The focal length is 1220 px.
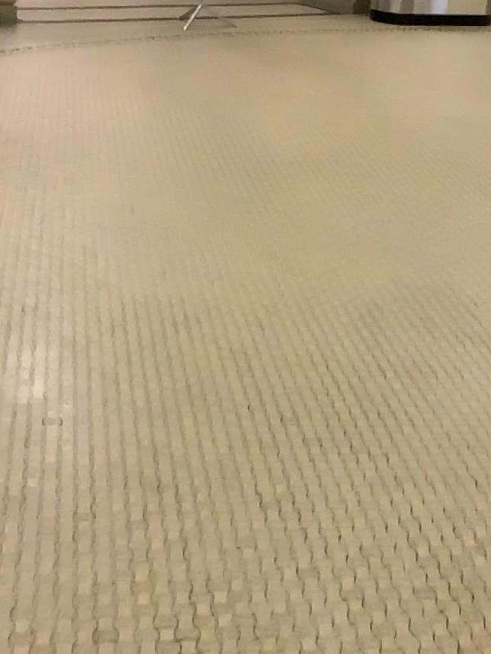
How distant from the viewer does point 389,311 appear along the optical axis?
13.4 ft

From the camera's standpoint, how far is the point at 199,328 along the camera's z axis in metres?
3.83

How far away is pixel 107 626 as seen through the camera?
2387mm

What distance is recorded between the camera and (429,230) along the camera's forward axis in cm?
487

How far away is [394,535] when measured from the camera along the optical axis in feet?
9.13

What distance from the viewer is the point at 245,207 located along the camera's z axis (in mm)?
4968

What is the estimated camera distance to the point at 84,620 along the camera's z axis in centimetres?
240

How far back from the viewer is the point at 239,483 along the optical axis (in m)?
2.95
